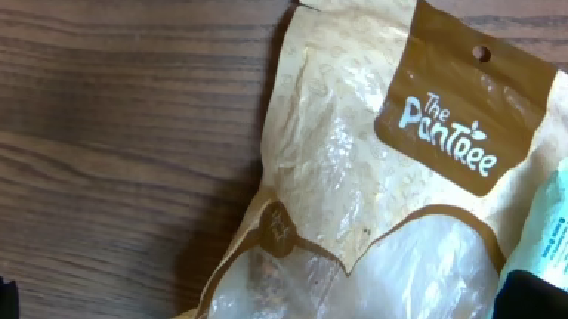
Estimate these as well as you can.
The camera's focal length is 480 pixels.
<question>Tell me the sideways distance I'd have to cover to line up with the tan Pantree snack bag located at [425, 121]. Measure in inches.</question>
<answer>Right: 2.8 inches</answer>
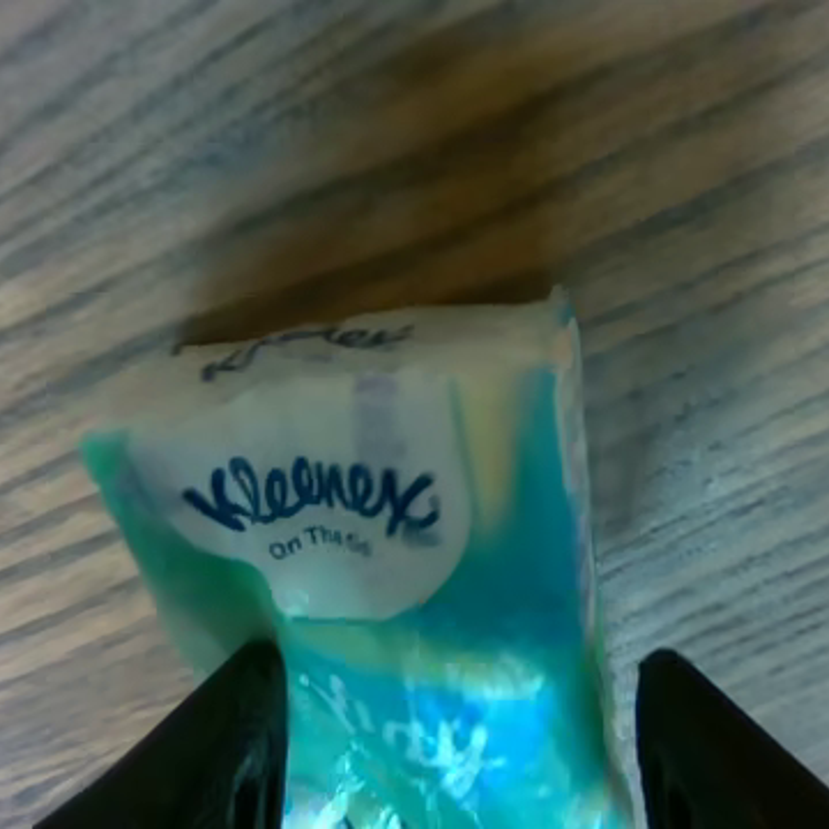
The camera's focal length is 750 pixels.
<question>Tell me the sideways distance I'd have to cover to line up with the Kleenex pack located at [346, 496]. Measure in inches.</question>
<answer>Left: 0.5 inches</answer>
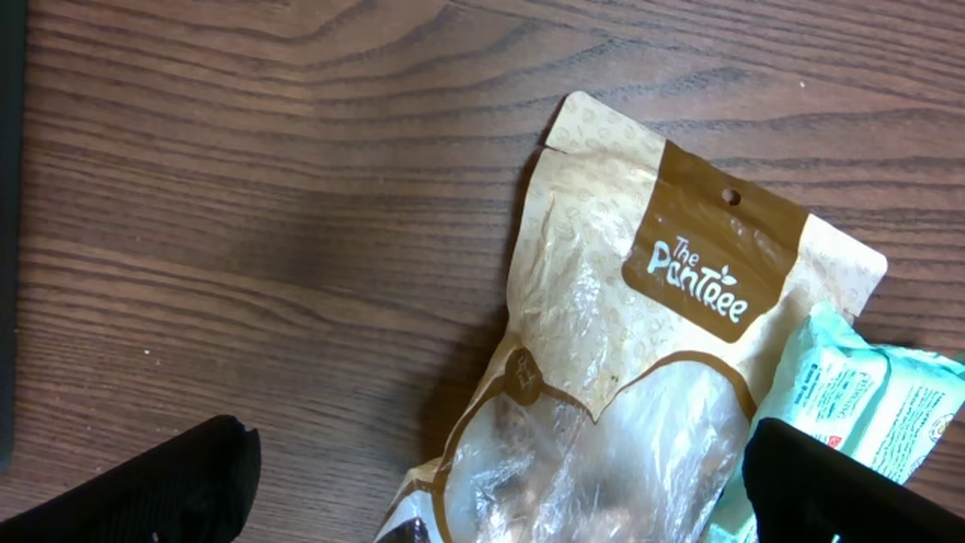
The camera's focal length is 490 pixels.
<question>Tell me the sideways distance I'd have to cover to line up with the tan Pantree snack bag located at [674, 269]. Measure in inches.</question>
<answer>Right: 2.8 inches</answer>
